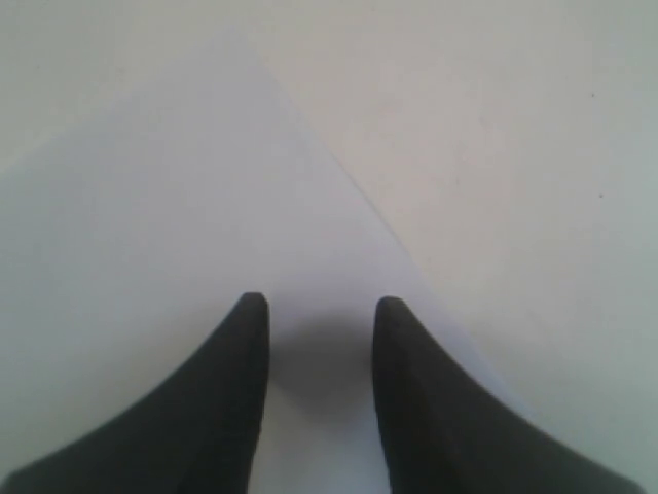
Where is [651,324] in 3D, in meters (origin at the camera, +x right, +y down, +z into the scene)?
(0.076, 0.023, 0.120)

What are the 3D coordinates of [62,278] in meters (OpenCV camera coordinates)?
(-0.066, 0.013, 0.127)

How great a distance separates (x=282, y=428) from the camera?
0.119m

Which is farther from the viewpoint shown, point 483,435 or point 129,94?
point 129,94

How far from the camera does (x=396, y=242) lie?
0.125 m

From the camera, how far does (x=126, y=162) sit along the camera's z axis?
0.431 feet

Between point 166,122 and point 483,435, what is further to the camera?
point 166,122

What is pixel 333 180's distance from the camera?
129 millimetres

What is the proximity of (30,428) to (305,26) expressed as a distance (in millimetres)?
119

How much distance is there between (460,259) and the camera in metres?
0.124

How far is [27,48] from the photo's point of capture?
134mm

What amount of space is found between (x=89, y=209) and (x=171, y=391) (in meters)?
0.070

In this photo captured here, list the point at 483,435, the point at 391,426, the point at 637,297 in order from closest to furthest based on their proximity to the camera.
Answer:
1. the point at 483,435
2. the point at 391,426
3. the point at 637,297

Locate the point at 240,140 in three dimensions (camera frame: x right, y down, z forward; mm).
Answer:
(-23, -22, 132)

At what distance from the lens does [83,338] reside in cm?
12.5

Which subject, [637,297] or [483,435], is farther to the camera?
[637,297]

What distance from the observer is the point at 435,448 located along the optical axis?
6.8 centimetres

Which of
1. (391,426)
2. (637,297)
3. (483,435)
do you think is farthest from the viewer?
(637,297)

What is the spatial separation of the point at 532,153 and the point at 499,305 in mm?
39

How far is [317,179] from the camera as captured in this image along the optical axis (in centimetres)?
12.9

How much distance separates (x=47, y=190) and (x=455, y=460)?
0.116 meters

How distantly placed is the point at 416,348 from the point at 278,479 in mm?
50

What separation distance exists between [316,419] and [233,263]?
0.137 feet
